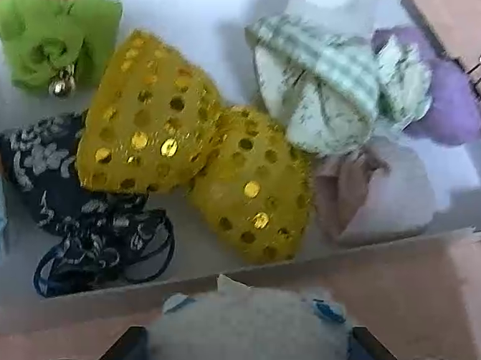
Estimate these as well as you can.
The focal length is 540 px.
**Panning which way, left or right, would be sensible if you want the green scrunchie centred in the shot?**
left

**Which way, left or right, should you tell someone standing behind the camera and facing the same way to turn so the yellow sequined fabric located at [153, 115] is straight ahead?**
left

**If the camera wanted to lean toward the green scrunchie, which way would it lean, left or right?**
left

